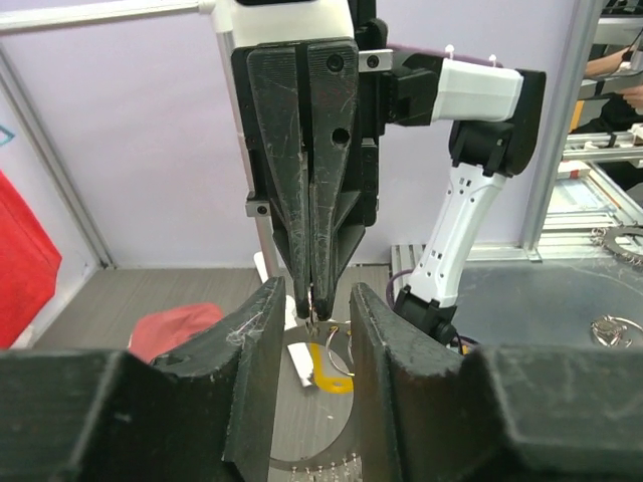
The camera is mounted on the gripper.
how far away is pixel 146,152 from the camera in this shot around 32.2 in
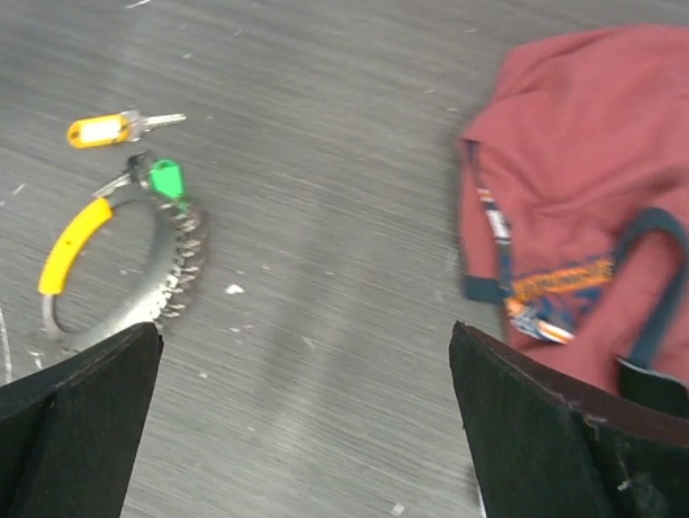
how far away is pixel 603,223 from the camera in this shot around 13.1 in
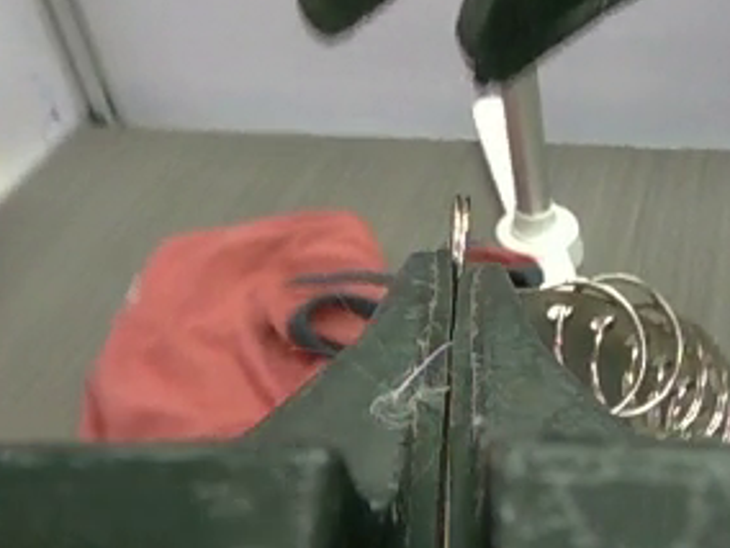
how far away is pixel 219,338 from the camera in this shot around 25.4 in
